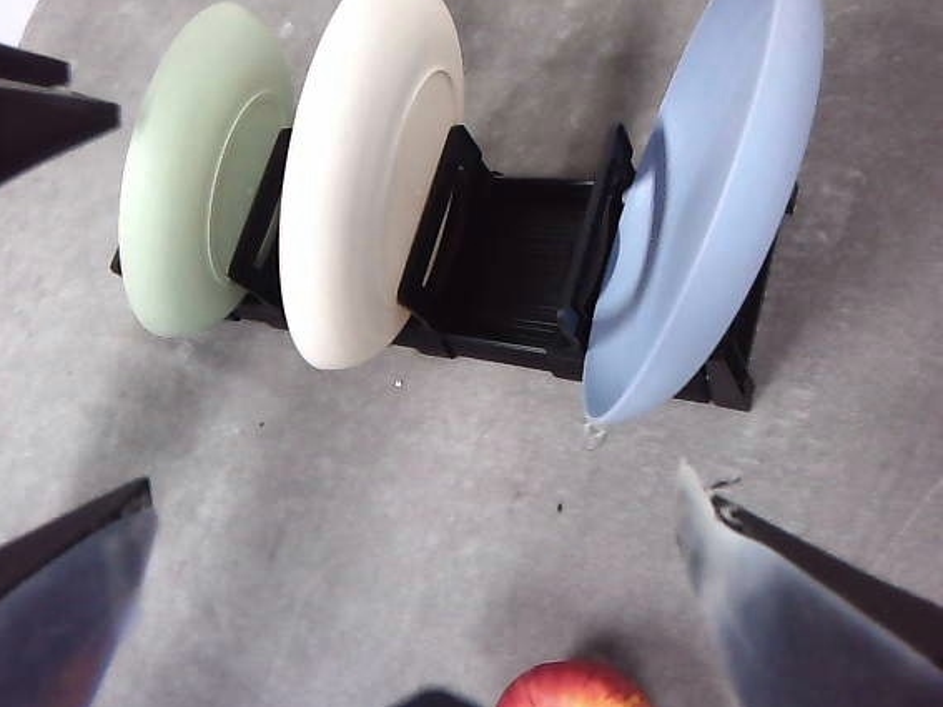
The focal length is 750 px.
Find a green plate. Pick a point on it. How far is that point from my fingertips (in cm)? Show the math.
Where the fingertips would meet: at (423, 499), depth: about 13.4 cm
Green plate: at (193, 167), depth: about 38.7 cm
Ahead = object depth - fingertip depth = 38.7 - 13.4 = 25.3 cm
Right of the fingertips: about -11.8 cm
Down from the fingertips: about -12.3 cm
Distance = sqrt(ahead^2 + right^2 + down^2) = sqrt(25.3^2 + (-11.8)^2 + (-12.3)^2) = 30.5 cm
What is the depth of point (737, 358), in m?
0.329
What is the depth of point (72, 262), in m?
0.674
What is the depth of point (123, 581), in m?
0.115
